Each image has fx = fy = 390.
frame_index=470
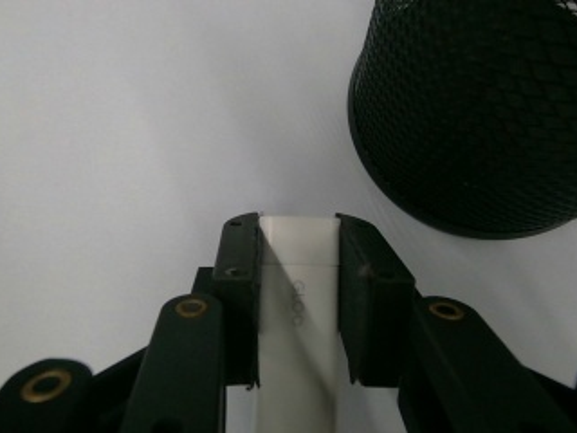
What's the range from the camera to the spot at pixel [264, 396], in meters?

0.088

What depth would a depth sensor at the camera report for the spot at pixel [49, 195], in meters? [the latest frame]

0.126

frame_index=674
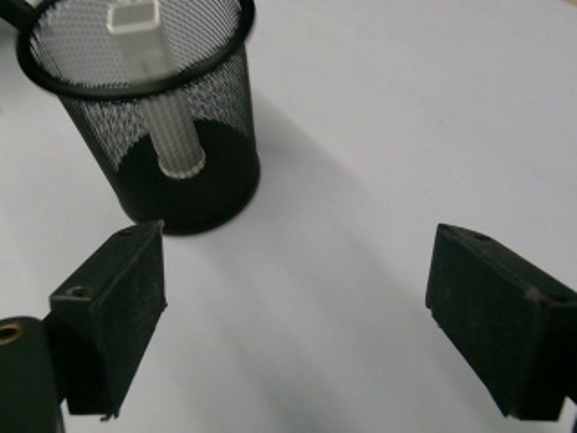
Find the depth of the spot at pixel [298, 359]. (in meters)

0.176

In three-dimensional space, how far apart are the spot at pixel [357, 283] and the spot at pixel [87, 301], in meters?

0.149

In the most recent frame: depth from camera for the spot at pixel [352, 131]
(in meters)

0.247

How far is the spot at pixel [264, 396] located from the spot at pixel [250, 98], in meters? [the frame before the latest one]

0.092

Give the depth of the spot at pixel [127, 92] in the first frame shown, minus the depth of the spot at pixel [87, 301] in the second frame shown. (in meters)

0.070

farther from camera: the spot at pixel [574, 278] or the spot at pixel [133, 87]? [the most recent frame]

spot at pixel [574, 278]

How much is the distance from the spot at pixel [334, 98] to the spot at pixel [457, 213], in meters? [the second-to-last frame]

0.053

